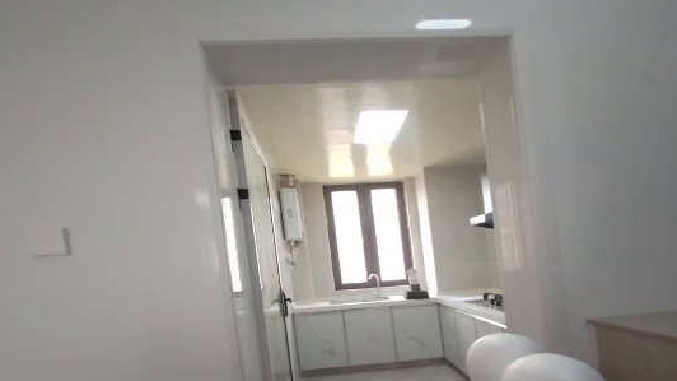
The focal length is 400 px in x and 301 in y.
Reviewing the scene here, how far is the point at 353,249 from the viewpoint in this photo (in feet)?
15.184

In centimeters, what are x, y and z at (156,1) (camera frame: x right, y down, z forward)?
(-46.1, -61.3, 125.8)

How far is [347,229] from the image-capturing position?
15.520ft

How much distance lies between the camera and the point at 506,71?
1.280 meters

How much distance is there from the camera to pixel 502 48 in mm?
1293

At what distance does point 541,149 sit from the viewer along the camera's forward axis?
1.159 metres

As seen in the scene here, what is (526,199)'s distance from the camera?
113.6cm

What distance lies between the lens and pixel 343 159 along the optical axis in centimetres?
453.8

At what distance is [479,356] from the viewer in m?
0.708

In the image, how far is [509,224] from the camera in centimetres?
127.2

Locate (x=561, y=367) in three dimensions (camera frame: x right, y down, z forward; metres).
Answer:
(0.336, 0.345, 0.519)
